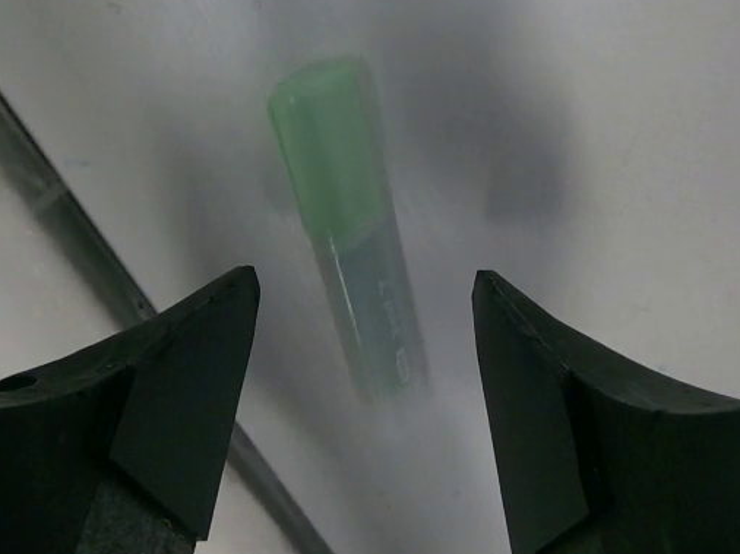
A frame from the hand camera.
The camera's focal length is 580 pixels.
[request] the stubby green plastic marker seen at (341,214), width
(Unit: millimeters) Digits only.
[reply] 26
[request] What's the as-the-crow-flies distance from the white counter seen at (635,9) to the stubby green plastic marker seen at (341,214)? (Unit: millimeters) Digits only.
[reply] 92
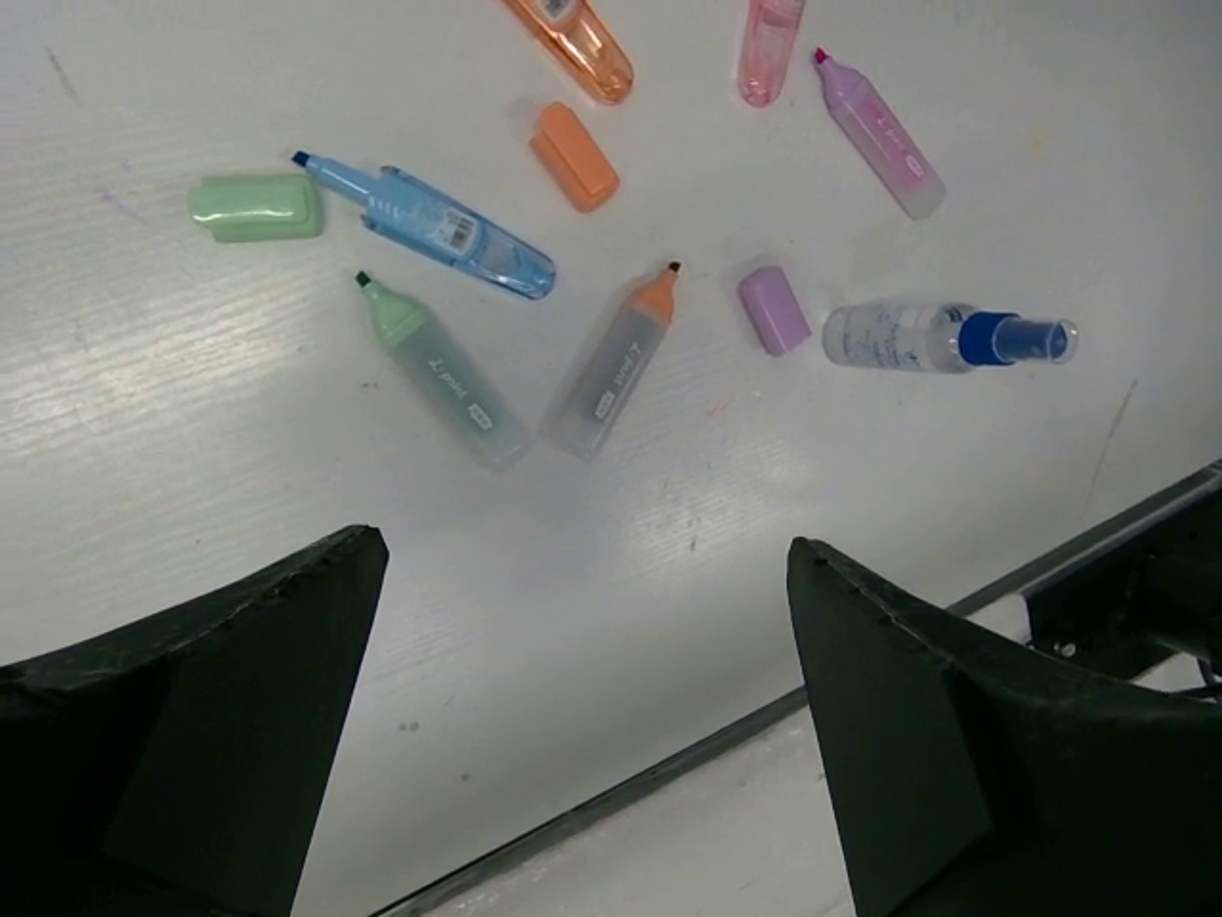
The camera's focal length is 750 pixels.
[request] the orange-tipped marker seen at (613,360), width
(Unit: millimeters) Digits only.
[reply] 24
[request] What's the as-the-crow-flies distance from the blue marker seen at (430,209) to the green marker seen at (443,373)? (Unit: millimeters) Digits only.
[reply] 67
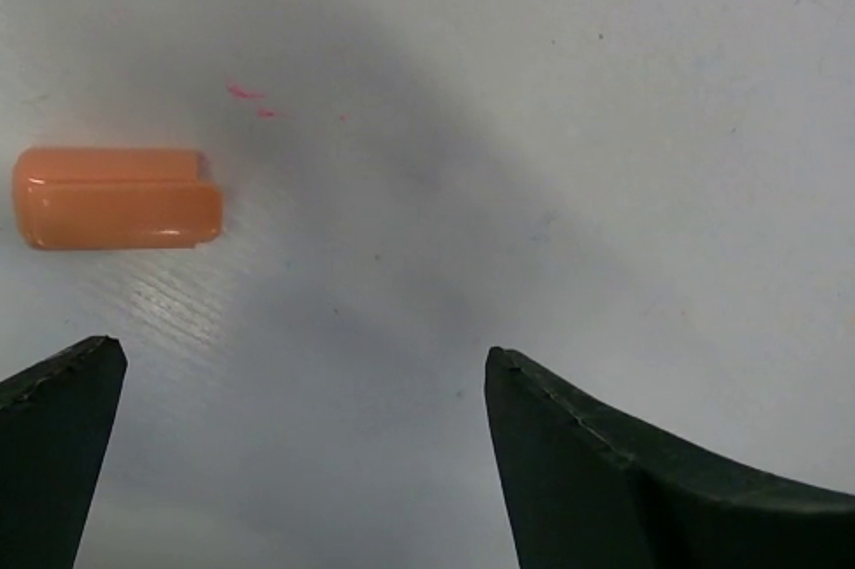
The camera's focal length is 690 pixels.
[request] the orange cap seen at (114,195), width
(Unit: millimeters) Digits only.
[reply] 24
